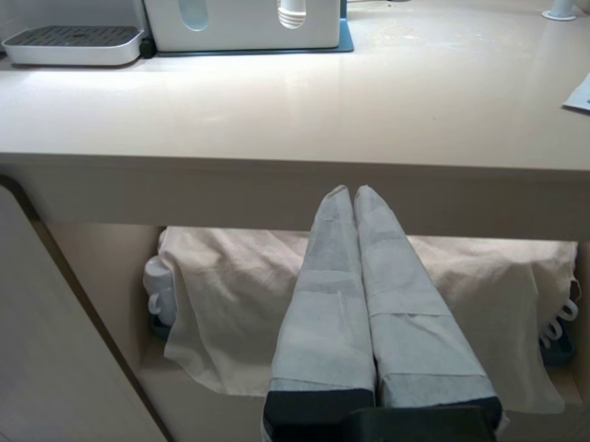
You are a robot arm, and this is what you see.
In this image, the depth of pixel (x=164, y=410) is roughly 0.877 meters.
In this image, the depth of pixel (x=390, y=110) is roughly 0.497 meters.
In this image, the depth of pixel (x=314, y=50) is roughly 0.649 meters.
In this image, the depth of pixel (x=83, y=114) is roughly 0.518 meters.
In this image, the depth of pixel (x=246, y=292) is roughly 0.762 meters.
